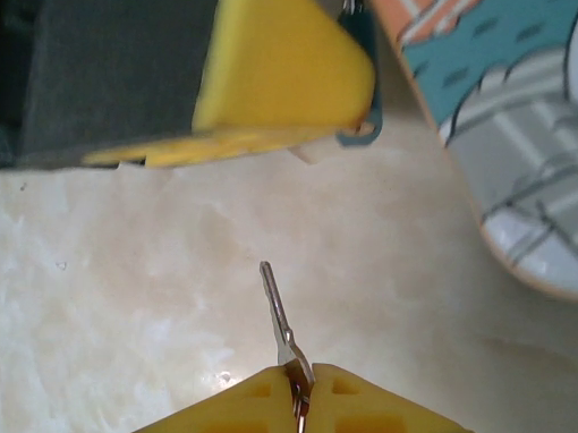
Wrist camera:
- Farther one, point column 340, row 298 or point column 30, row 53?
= point column 340, row 298
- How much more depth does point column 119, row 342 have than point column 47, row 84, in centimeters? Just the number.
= 10.7
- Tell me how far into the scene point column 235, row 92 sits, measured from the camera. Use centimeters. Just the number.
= 7.9
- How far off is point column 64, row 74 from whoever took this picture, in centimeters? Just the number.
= 7.9
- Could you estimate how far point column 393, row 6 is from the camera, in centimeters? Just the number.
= 6.9
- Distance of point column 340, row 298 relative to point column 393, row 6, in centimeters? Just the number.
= 9.6
